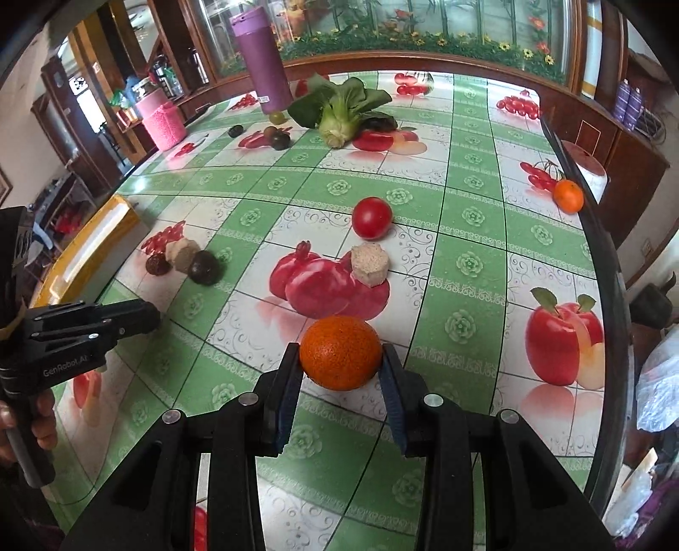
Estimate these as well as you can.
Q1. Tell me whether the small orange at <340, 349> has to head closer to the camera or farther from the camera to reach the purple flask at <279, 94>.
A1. farther

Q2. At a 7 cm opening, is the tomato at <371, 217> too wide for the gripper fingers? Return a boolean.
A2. false

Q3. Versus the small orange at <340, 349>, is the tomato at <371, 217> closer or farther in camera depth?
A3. farther

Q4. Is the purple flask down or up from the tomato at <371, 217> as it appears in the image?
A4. up

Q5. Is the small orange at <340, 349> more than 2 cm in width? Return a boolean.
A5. true

